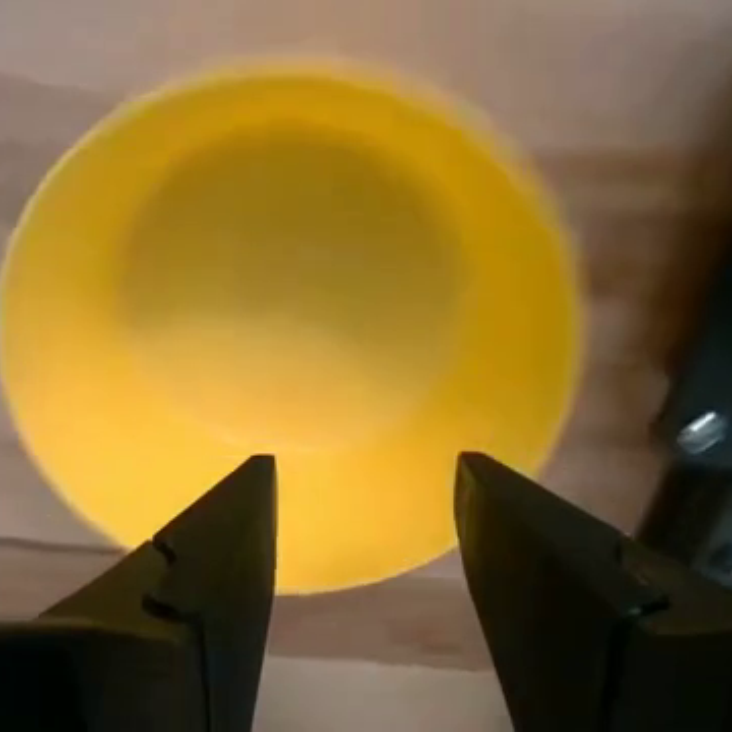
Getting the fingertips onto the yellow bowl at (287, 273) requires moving 1.7 centimeters to the left, 1.8 centimeters up and 7.5 centimeters forward.
